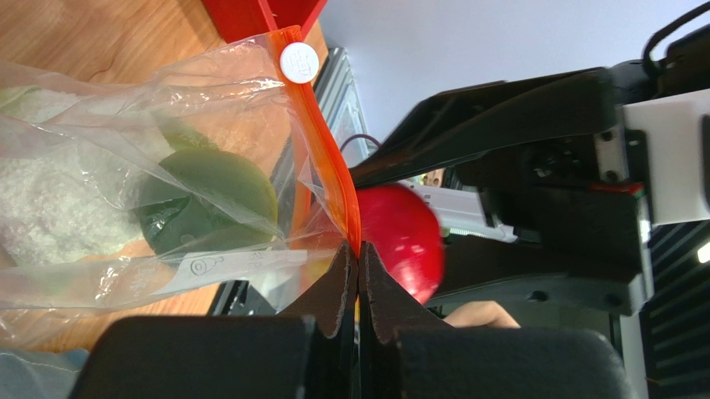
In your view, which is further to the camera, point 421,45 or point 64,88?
point 421,45

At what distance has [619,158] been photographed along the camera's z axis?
15.3 cm

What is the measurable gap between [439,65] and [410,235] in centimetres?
61.3

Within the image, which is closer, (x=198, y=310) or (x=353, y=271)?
(x=353, y=271)

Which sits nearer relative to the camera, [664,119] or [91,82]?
[664,119]

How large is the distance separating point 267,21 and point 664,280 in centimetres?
435.2

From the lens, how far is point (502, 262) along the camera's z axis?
20.0 centimetres

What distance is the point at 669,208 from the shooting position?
15.4 centimetres

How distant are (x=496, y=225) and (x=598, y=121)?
109 millimetres

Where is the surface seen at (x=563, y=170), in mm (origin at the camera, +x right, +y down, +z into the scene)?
(104, -17, 183)

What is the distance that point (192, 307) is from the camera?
0.400m

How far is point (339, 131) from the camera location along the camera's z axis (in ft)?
2.408

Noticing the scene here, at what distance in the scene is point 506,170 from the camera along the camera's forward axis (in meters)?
0.195

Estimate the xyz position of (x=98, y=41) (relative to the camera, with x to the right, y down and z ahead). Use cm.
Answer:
(-19.6, -12.1, 26.7)

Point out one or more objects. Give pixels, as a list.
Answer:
- crinkly bag (125, 166)

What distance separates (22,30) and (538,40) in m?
0.662

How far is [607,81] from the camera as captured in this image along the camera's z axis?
130 mm

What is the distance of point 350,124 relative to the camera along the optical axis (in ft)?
2.603
